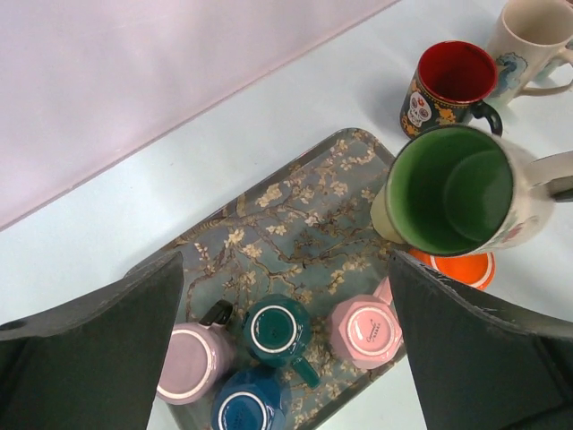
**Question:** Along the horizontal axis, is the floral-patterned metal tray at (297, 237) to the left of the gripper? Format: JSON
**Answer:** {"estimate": false}

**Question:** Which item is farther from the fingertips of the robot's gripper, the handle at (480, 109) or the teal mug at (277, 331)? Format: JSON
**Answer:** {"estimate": "handle"}

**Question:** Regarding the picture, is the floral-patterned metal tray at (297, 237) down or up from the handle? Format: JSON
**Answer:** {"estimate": "down"}

